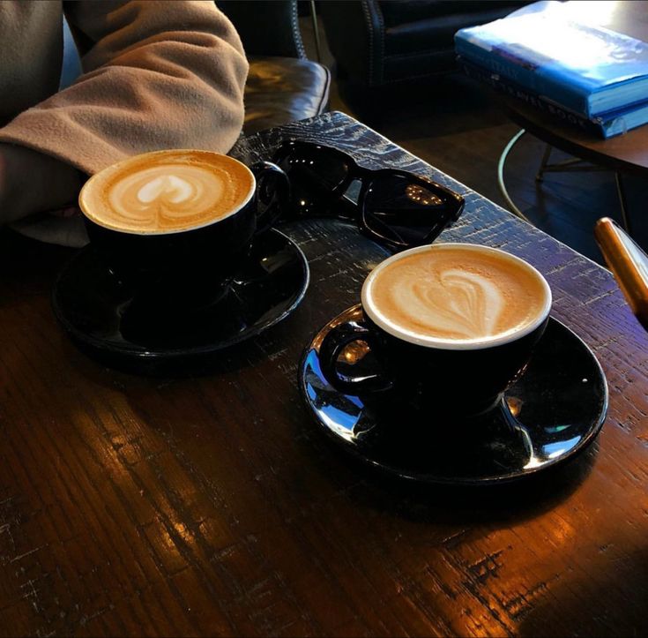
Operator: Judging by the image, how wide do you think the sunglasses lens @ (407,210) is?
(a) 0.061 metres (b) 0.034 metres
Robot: a
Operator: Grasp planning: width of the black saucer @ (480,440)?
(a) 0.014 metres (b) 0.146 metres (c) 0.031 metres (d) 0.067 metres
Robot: b
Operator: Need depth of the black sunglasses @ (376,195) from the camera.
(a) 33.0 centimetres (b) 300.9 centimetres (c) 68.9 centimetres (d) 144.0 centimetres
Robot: c
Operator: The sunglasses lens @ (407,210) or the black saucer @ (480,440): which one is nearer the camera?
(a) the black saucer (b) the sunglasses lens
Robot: a
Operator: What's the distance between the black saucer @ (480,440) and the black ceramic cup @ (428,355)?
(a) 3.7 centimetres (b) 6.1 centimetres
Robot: b
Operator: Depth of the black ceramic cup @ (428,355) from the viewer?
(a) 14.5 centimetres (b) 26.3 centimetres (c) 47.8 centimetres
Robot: c
